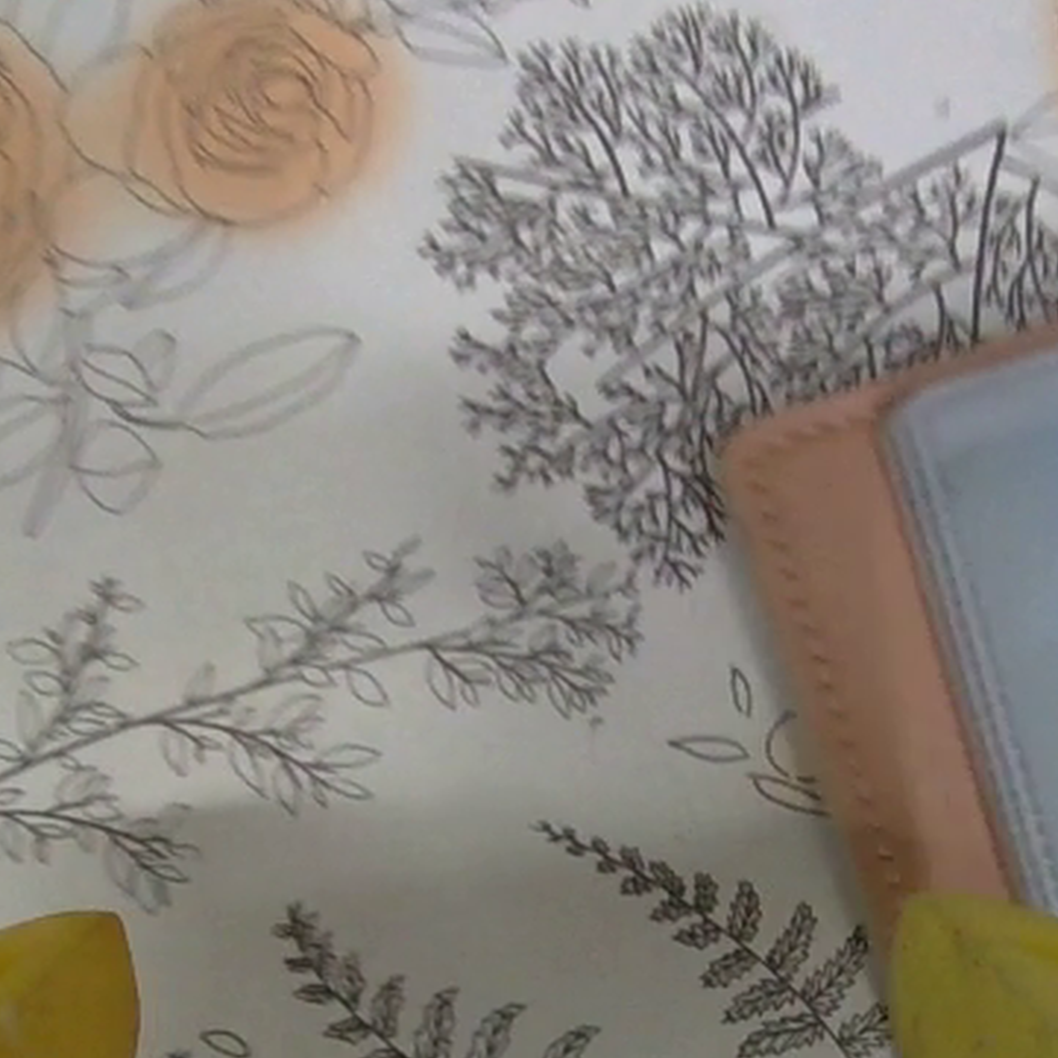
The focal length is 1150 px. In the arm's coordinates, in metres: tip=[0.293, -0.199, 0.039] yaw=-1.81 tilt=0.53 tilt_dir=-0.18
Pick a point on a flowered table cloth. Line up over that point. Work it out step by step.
Flowered table cloth: at (133, 426)
Going straight down, the gripper lands at: (520, 892)
Gap right in the image: about -0.041 m
Gap up in the image: about 0.050 m
Image right, in the arm's axes = (cos(yaw), sin(yaw)) = (cos(-1.81), sin(-1.81)) = (-0.237, -0.972)
Image up, in the arm's axes = (-sin(yaw), cos(yaw)) = (0.972, -0.237)
Move = gap right * image right + gap up * image up = -0.041 * (-0.237, -0.972) + 0.050 * (0.972, -0.237) = (0.058, 0.028) m
Goal = tip + move = (0.293, -0.199) + (0.058, 0.028) = (0.351, -0.171) m
Distance to move = sqrt(0.058^2 + 0.028^2) = 0.064 m
Lined up to begin with (within 0.02 m)? 0.064 >= 0.02, so no
